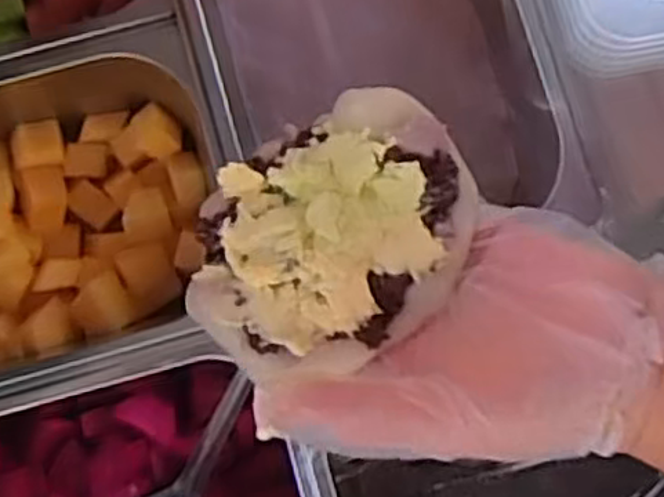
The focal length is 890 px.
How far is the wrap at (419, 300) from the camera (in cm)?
34.4
